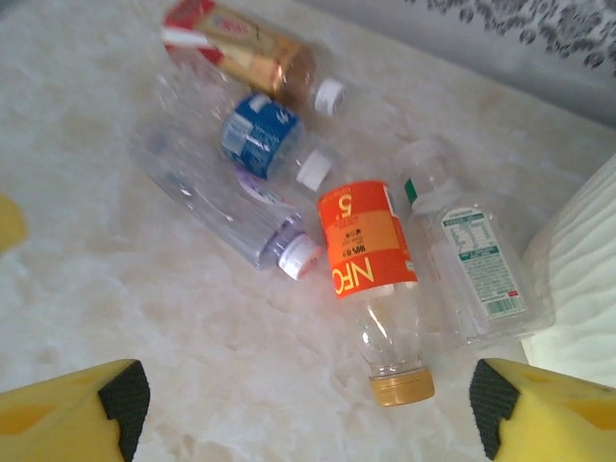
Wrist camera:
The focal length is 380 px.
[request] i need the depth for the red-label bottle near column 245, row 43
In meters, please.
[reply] 0.329 meters
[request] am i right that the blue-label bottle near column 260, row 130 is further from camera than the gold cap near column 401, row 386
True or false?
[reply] True
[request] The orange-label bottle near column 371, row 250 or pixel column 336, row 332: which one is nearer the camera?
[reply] The orange-label bottle near column 371, row 250
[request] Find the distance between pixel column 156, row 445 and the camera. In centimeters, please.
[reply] 26.2 centimeters
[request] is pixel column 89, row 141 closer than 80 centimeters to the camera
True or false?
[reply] True
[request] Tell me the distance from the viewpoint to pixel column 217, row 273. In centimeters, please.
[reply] 31.3 centimeters
